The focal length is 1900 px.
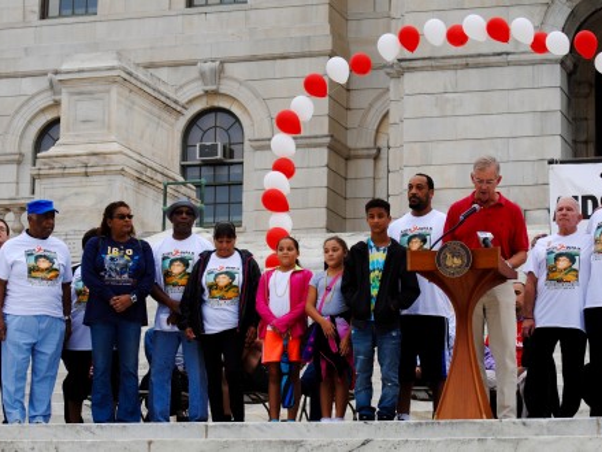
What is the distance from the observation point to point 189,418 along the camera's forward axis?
14825 mm

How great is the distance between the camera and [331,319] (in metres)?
15.0

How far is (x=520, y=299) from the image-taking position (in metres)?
16.1

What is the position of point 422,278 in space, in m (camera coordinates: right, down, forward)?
(0.93, 0.40, 14.52)

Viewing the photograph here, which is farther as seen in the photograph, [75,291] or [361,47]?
[361,47]

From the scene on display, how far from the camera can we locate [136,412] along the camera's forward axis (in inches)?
581

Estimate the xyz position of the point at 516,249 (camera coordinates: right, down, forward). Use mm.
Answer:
(1577, 175, 13891)

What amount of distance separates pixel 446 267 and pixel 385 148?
836 inches

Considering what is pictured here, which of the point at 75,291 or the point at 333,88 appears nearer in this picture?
the point at 75,291

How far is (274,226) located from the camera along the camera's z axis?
21.7 metres

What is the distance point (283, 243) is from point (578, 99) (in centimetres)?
1556

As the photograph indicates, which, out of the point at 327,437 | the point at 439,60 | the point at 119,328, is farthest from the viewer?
the point at 439,60

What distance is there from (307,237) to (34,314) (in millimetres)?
9334

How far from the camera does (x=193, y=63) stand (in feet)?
114

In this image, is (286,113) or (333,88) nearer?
(286,113)

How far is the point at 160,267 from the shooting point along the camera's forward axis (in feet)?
50.9

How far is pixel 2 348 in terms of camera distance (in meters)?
15.0

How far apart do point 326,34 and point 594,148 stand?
237 inches

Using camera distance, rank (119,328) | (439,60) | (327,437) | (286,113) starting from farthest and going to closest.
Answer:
(439,60) → (286,113) → (119,328) → (327,437)

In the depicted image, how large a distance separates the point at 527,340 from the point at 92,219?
396 inches

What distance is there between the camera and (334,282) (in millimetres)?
14991

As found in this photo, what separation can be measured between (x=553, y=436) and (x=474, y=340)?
2.29 metres

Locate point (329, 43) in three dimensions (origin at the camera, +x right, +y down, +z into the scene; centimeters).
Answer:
(50, -323, 3362)
